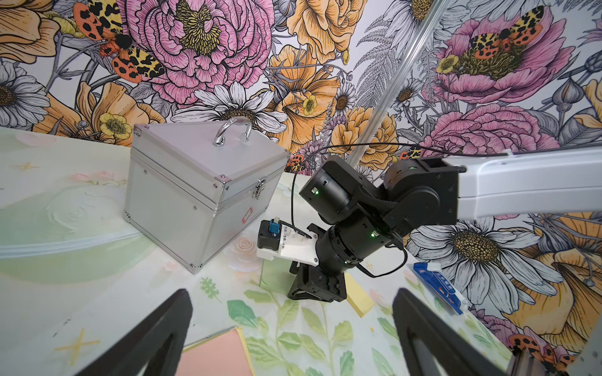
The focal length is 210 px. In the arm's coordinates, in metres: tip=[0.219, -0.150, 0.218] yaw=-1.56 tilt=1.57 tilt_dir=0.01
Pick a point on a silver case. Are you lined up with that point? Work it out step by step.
Silver case: at (191, 208)
Going straight down, the gripper lands: below the picture
Gap right in the picture ~ -0.100 m
Gap up in the picture ~ 0.181 m
Picture right, in the arm's axes = (cos(yaw), sin(yaw)) = (cos(-1.56), sin(-1.56)) = (0.011, -1.000)
Picture up, in the arm's axes = (-sin(yaw), cos(yaw)) = (1.000, 0.011)
Move = gap right * picture right + gap up * picture up = -0.100 * (0.011, -1.000) + 0.181 * (1.000, 0.011) = (0.180, 0.102) m
Goal = tip + move = (0.219, -0.150) + (0.180, 0.102) = (0.399, -0.048) m
Distance to move = sqrt(0.180**2 + 0.102**2) = 0.207 m
Lined up (within 0.02 m)? 0.207 >= 0.02, so no
